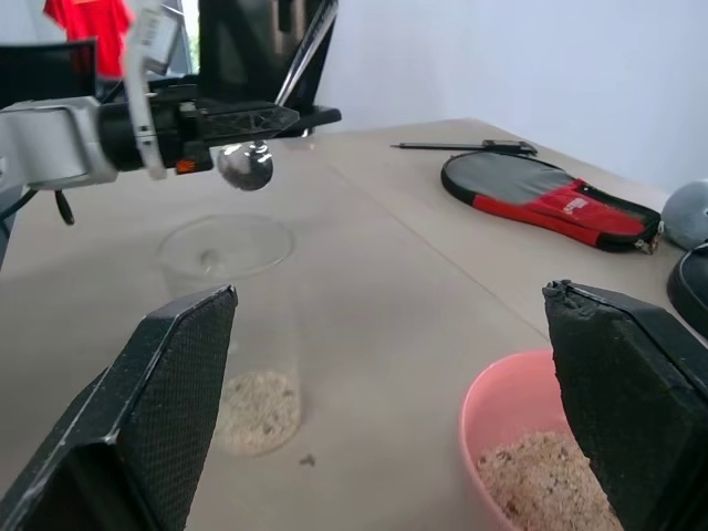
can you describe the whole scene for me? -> two black gripper fingers frame a beige table with a clear cup and a pink bowl, both holding pale grainy flakes. another robot arm reaches in from the left with a metal spoon above the cup. a red and grey pouch lies further back, near a plain pale wall.
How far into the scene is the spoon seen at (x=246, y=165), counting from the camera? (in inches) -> around 13.6 inches
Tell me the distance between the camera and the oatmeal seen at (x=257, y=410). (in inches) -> around 10.6 inches
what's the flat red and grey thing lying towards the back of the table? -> a zip-up pouch
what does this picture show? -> a robot arm holding a shiny metal spoon near a clear cup on a table, with a pink bowl of grainy flakes close by.
